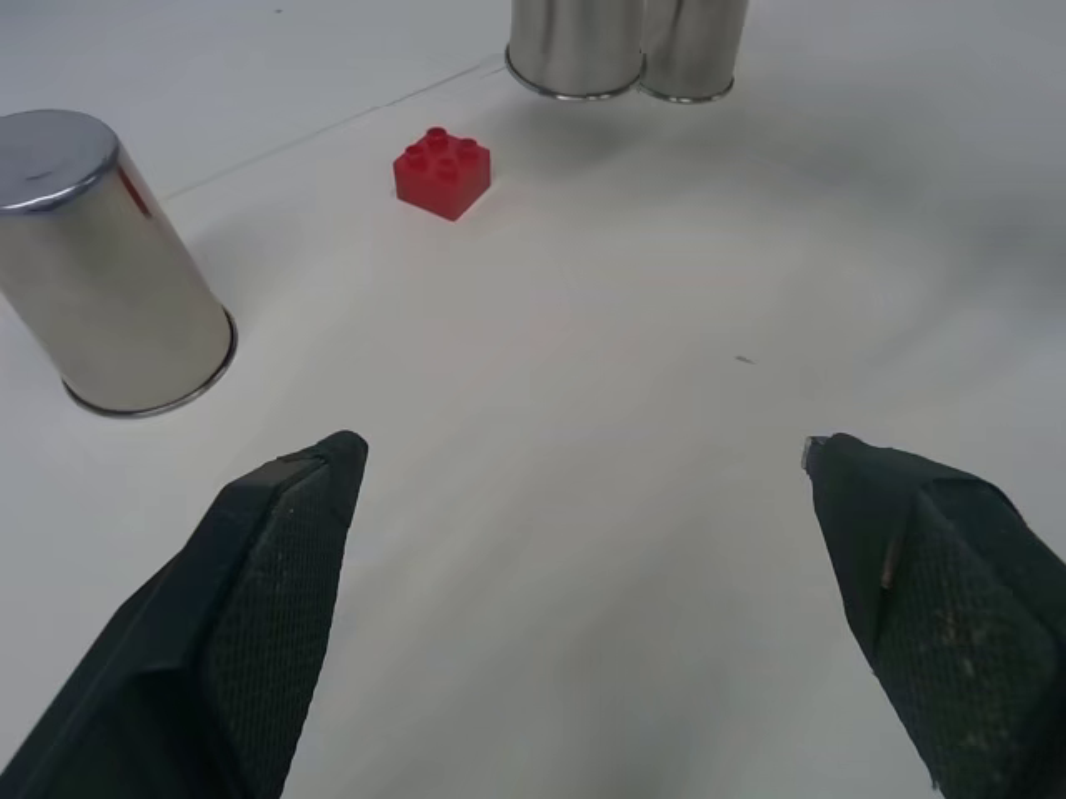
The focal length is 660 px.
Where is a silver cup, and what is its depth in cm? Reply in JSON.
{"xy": [102, 282], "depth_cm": 20.1}
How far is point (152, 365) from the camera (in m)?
0.225
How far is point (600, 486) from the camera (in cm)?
21.5
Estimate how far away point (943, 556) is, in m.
0.068
